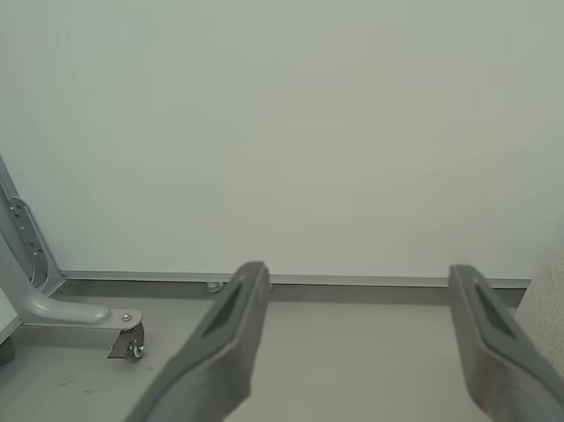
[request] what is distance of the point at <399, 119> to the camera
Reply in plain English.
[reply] Along the camera's viewing axis, the point at <399, 119> is 65.0 centimeters out.
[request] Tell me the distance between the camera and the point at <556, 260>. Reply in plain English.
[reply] Seen from the camera, the point at <556, 260> lies at a depth of 40.9 centimeters.
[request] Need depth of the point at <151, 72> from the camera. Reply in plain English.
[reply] From the viewpoint of this photo, the point at <151, 72> is 70.2 centimeters away.
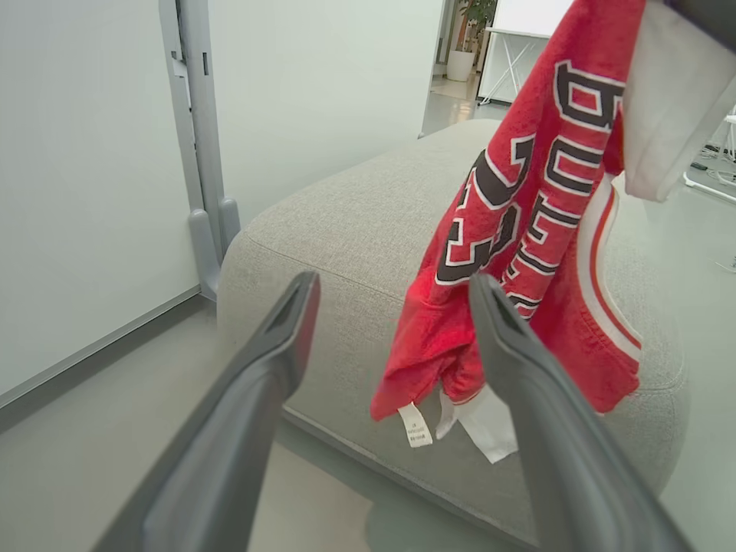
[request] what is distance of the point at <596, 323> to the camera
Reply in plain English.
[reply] Along the camera's viewing axis, the point at <596, 323> is 23.0 centimeters out.
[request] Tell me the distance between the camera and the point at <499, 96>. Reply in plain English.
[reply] Seen from the camera, the point at <499, 96> lies at a depth of 387.7 centimeters.
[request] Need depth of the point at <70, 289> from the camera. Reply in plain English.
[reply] From the viewpoint of this photo, the point at <70, 289> is 56.3 centimeters away.
